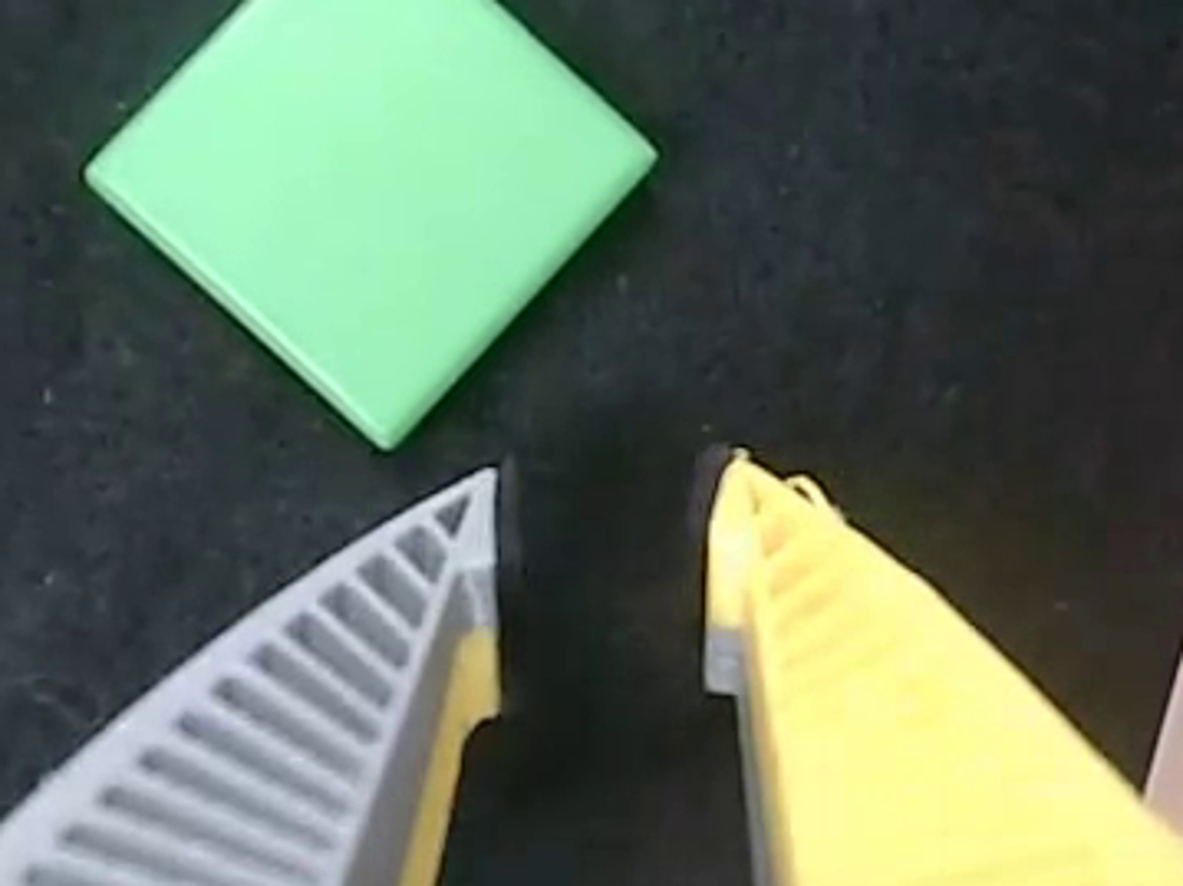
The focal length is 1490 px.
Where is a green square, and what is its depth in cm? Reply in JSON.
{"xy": [367, 163], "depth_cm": 12.7}
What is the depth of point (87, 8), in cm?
13.3
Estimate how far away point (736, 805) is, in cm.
13.9
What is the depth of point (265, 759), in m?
0.09
